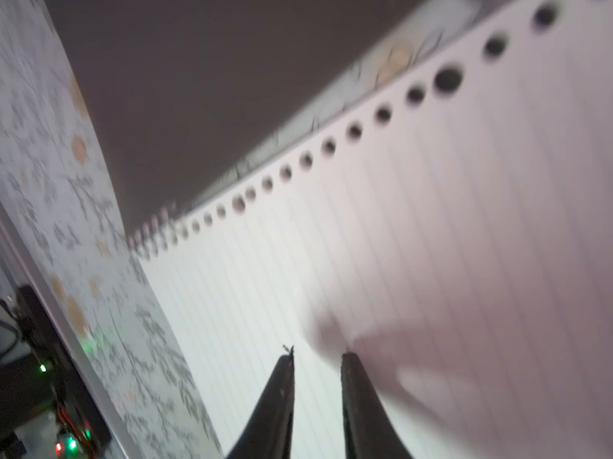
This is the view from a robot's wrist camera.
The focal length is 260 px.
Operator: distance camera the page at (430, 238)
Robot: That's 7.5 cm.
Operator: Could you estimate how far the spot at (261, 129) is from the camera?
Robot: Close to 9.7 cm.
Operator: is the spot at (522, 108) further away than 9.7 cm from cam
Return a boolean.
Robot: False
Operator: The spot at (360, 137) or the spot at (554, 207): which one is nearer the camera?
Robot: I'd say the spot at (554, 207).
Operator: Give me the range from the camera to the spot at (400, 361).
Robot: 8.8 cm or so.
